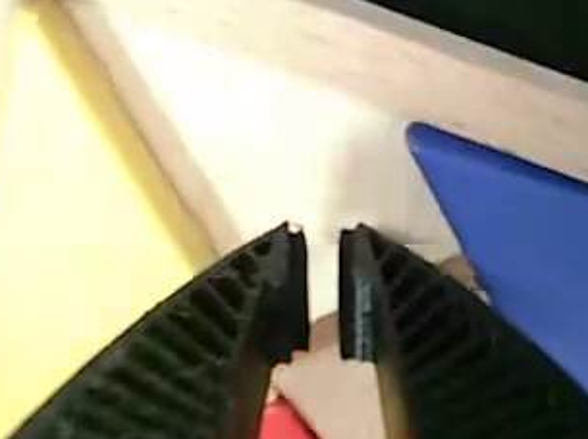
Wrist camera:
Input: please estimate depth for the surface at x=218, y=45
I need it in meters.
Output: 0.118
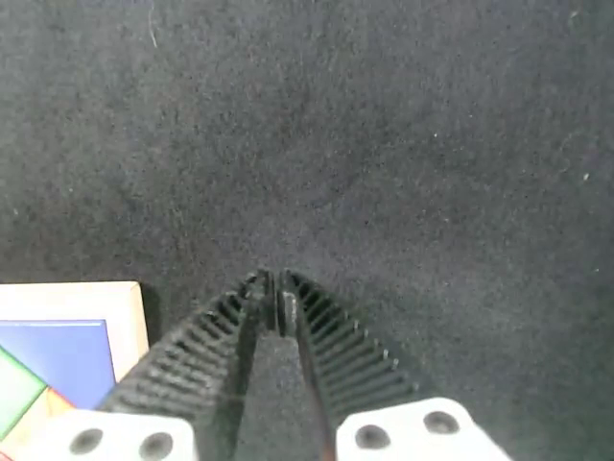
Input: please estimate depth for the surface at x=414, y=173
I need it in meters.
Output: 0.142
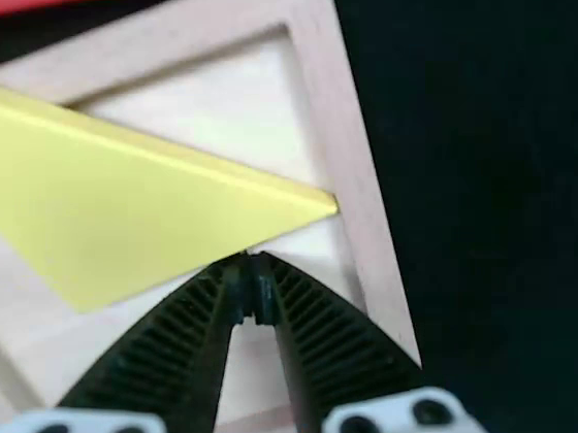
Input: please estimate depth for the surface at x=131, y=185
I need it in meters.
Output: 0.117
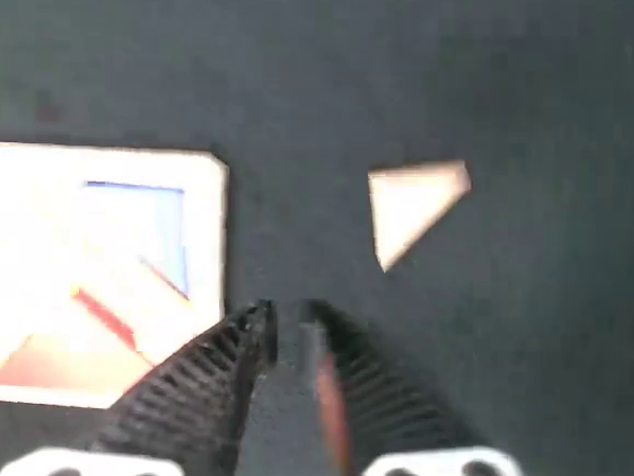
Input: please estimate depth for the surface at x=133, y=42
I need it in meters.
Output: 0.185
